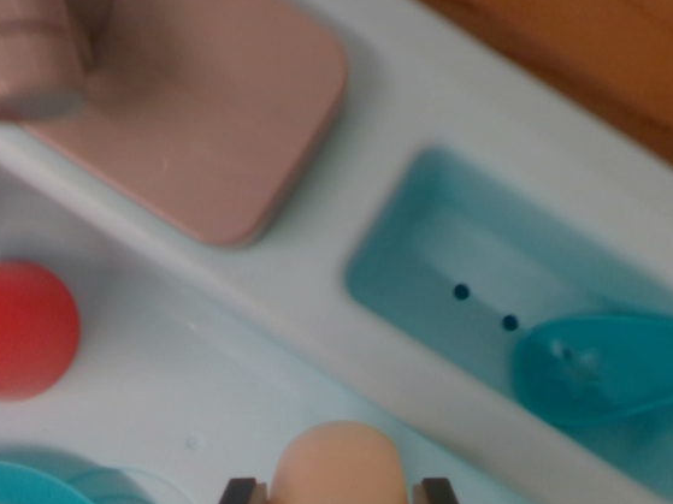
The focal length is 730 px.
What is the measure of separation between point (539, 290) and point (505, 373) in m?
0.025

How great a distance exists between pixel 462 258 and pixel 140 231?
0.092 meters

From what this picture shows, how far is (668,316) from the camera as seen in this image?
178mm

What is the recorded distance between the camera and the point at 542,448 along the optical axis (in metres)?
0.158

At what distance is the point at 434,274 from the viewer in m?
0.206

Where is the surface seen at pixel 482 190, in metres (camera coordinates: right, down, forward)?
(0.035, -0.015, 0.177)

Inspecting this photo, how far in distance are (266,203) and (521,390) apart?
94 millimetres

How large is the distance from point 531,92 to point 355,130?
1.64 inches

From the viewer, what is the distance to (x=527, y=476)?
0.158m

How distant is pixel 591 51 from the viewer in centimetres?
27.1

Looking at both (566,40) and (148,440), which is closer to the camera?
(148,440)

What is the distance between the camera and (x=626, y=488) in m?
0.158

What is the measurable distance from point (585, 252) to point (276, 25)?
0.290 feet

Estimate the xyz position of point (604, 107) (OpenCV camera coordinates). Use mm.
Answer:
(98, -53, 269)

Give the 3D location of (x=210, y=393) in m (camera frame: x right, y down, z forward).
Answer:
(-0.037, 0.042, 0.218)

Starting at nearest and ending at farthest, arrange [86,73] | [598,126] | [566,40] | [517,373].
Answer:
[86,73] → [598,126] → [517,373] → [566,40]

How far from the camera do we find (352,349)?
159 millimetres

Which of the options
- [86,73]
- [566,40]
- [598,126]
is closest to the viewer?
[86,73]

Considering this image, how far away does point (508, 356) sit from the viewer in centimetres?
20.3

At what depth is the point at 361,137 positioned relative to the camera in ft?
0.537

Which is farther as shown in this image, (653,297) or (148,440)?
(148,440)

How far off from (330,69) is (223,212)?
36mm
